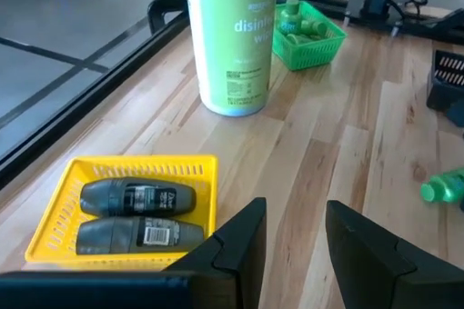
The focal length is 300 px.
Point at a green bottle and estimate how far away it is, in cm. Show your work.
Location: (445, 187)
Edge pixels: (445, 173), (453, 202)
Size in the image = sqrt((453 - 445)^2 + (202 - 173)^2) = 30 px
Actual size ≈ 3.5 cm
Depth = focal length * actual size / size in the image = 300 * 3.5 / 30 = 35.0 cm
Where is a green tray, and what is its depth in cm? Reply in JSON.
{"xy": [314, 54], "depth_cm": 51.5}
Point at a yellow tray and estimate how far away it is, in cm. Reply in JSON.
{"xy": [188, 169], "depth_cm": 32.4}
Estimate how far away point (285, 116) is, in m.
0.453
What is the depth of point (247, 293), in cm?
6.7
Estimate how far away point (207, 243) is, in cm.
7.2
